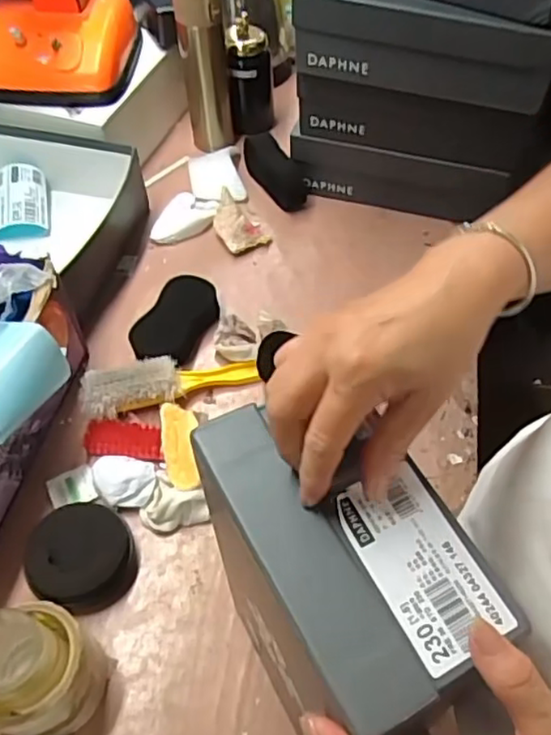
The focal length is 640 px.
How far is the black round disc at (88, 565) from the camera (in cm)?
60.3
